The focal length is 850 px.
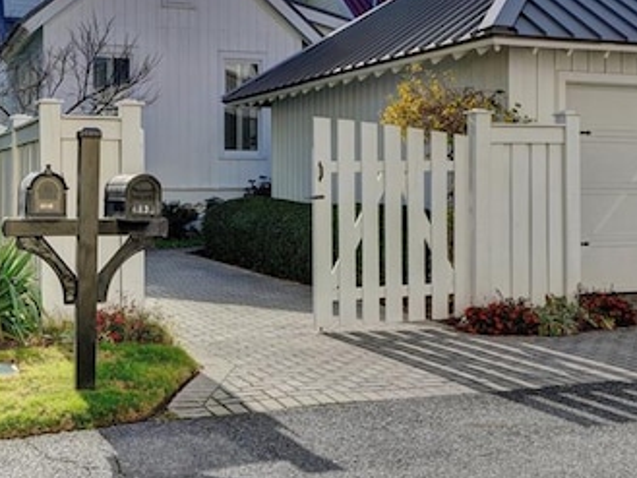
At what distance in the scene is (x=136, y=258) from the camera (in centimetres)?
689

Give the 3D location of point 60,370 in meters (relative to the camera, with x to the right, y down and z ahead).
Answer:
(-1.60, 0.82, 5.30)

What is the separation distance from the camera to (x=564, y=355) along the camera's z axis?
6.70m

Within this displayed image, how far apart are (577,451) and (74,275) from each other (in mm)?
2955

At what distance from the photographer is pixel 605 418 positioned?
4.97m

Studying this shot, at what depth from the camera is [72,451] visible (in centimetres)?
415

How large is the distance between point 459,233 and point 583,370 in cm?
203

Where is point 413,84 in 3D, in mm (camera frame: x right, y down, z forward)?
(1029, -1688, 9260)

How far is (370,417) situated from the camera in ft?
16.2

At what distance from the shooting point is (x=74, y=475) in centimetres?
384

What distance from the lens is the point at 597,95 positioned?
928 centimetres

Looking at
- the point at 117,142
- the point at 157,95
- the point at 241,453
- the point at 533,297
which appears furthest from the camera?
the point at 157,95

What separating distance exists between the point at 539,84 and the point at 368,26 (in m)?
4.73

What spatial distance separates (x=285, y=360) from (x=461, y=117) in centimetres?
335

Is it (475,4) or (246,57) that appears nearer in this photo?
(475,4)

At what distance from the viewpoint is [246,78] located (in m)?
18.4

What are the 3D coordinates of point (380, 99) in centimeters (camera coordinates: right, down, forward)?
(77, -175, 1065)

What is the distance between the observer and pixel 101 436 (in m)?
4.41

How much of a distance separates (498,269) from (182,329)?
2901mm

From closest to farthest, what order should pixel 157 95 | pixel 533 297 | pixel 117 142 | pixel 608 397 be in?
pixel 608 397
pixel 117 142
pixel 533 297
pixel 157 95

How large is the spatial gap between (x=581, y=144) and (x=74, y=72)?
1073 centimetres

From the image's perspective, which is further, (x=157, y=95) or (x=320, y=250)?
(x=157, y=95)

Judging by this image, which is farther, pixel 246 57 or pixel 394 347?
pixel 246 57
